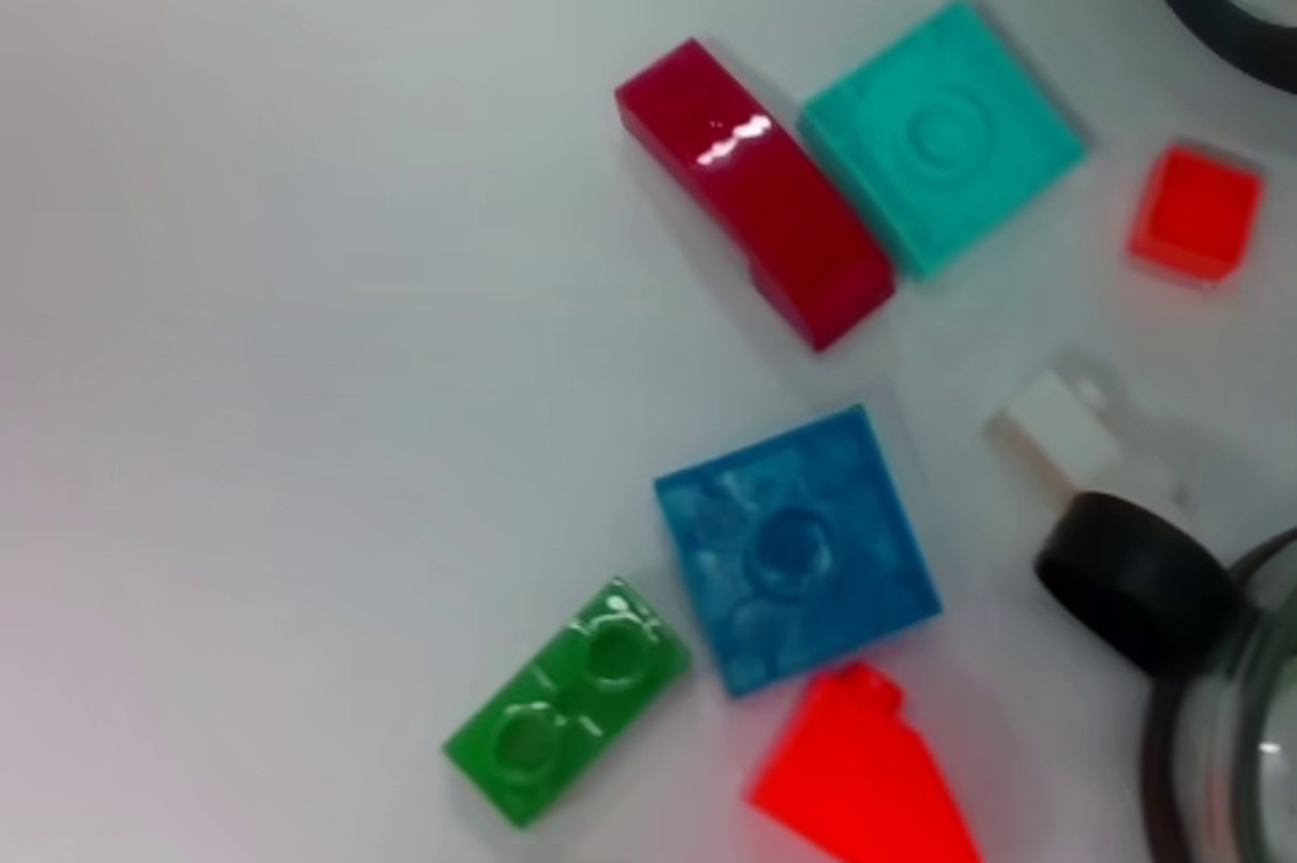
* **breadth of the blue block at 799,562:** 0.031 m
